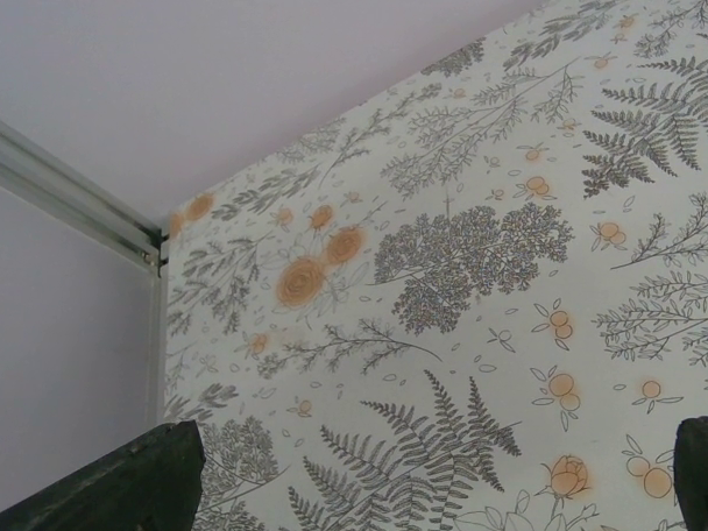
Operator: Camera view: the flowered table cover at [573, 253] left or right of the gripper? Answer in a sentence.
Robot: I'm going with right.
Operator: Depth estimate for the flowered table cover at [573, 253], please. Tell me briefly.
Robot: Around 29.3 centimetres.
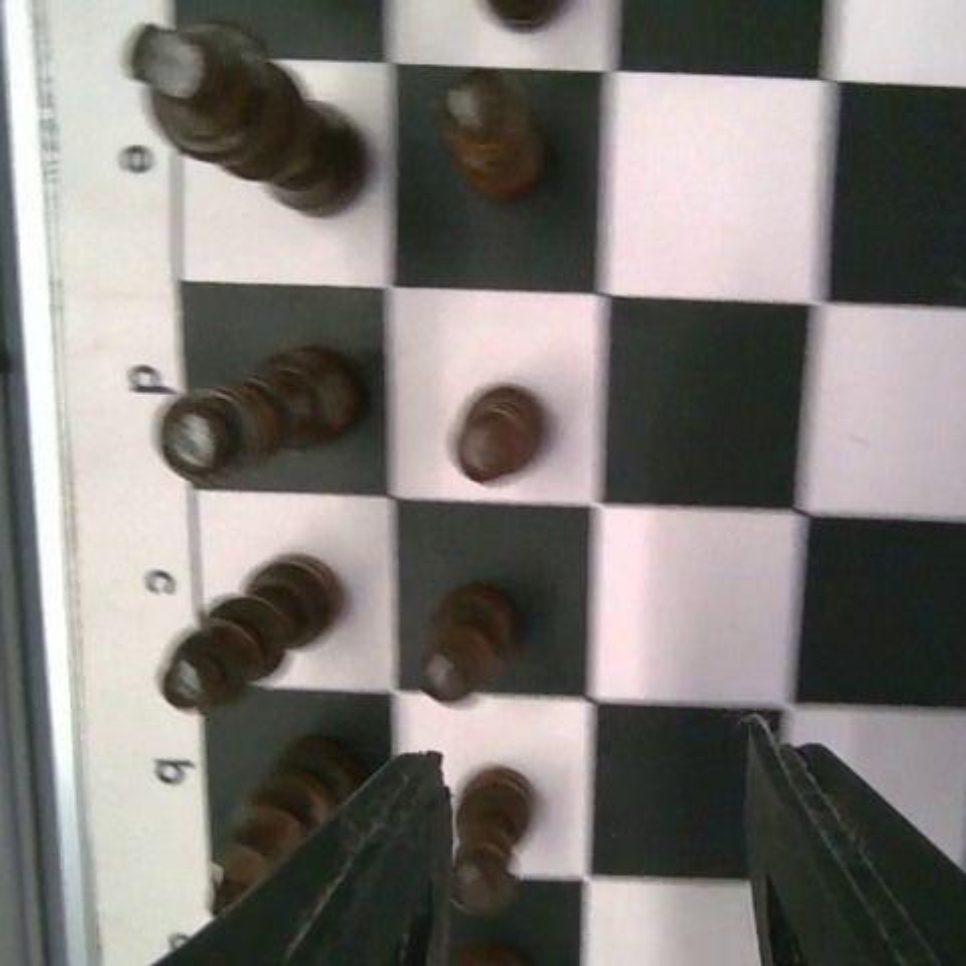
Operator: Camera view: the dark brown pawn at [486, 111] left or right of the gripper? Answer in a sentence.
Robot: I'm going with left.
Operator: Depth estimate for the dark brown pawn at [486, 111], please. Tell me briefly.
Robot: Around 12.2 centimetres.
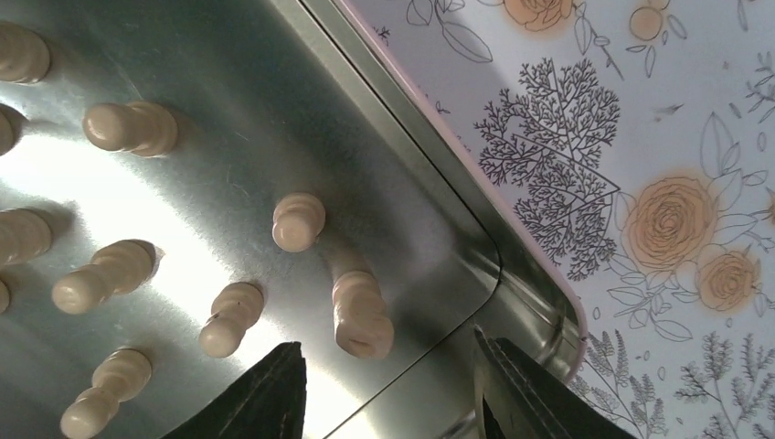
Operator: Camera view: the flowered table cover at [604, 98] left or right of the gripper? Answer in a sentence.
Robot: I'm going with right.
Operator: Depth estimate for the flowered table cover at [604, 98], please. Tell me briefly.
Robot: Around 14.3 centimetres.
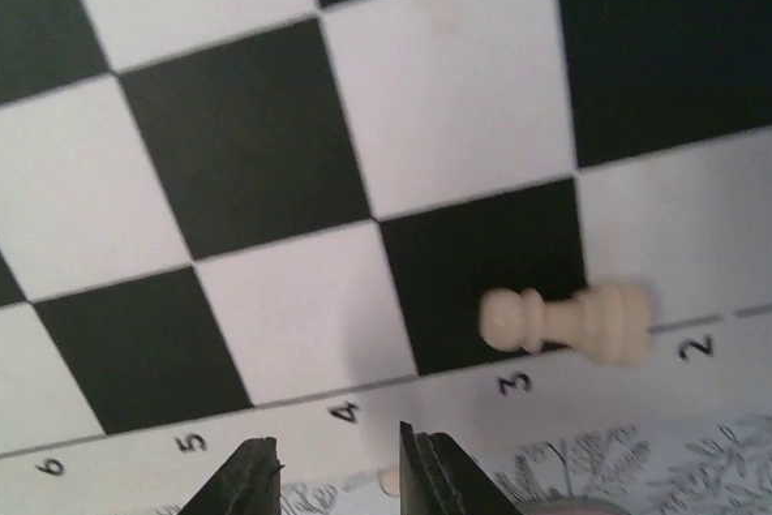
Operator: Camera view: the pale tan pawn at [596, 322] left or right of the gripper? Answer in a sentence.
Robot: I'm going with right.
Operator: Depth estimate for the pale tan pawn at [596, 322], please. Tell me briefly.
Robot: Around 10.5 centimetres.
